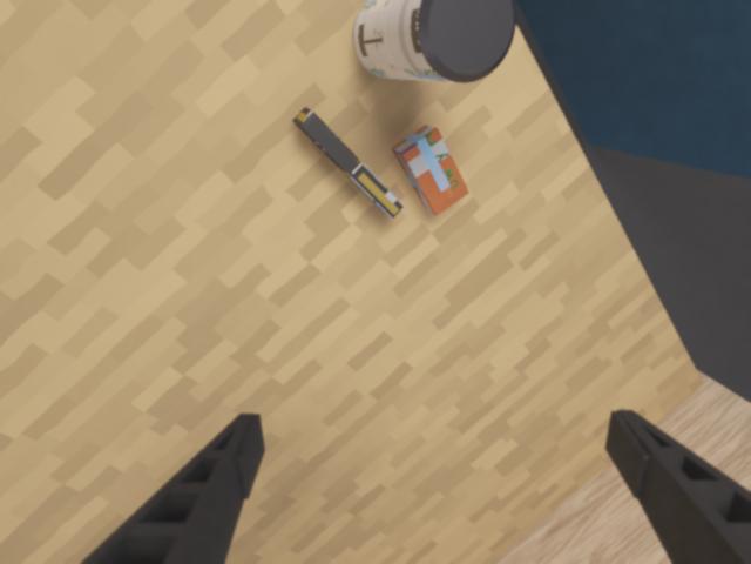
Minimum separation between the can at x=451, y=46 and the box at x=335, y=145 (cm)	4.9
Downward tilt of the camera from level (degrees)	61
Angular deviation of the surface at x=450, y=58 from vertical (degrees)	90
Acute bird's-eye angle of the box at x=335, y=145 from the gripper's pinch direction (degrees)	49
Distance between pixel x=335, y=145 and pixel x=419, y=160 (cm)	6.8
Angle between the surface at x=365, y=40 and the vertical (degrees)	0
